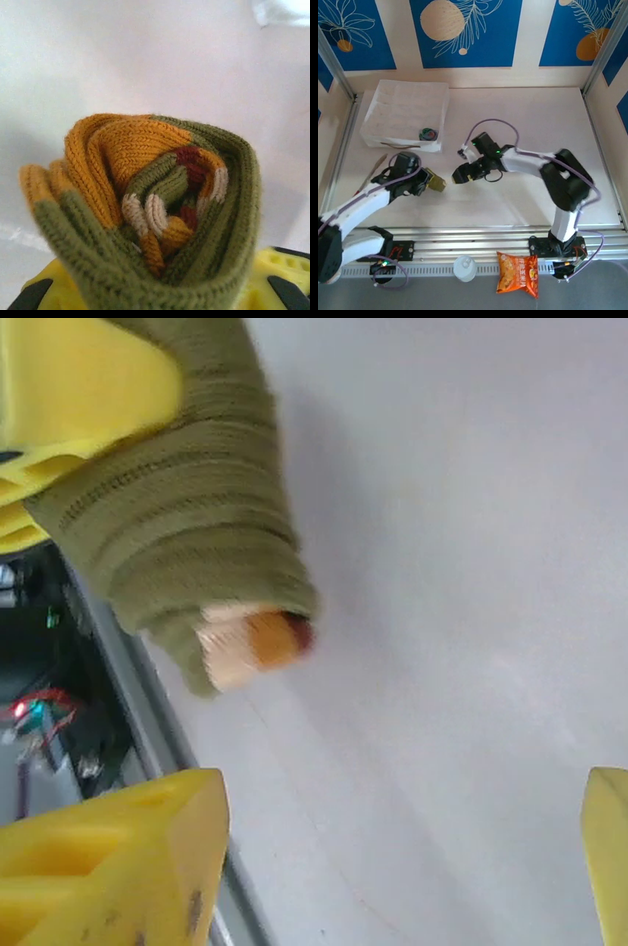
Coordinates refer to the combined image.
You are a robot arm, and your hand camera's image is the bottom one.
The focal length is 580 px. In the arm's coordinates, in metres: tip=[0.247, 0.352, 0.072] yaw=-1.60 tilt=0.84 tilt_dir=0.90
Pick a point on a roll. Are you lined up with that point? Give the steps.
Roll: at (178, 489)
Going straight down, the gripper lands at: (581, 730)
Error right in the picture ≈ -0.057 m
Error up in the picture ≈ 0.056 m
Picture right, in the arm's axes = (cos(yaw), sin(yaw)) = (cos(-1.60), sin(-1.60)) = (-0.029, -1.000)
Picture up, in the arm's axes = (-sin(yaw), cos(yaw)) = (1.000, -0.029)
Move = error right × picture right + error up × picture up = -0.057 × (-0.029, -1.000) + 0.056 × (1.000, -0.029) = (0.058, 0.055) m
New position = tip + move = (0.247, 0.352) + (0.058, 0.055) = (0.305, 0.407) m
Length of the move = √(0.058² + 0.055²) = 0.080 m
Lined up (within 0.02 m)? 0.080 ≥ 0.02, so no
